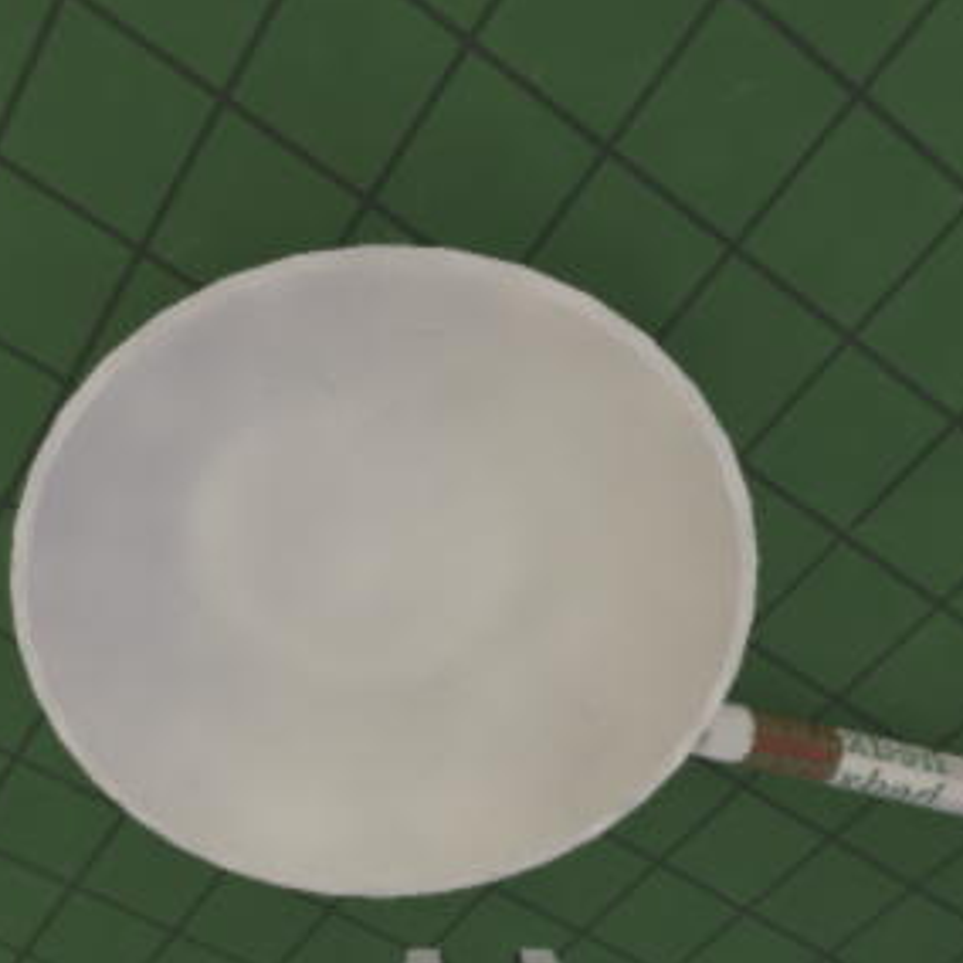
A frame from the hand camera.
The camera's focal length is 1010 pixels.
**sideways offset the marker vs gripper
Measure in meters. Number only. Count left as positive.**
-0.119

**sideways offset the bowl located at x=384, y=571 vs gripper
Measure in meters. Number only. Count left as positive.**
0.007

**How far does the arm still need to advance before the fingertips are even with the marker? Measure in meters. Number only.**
0.109

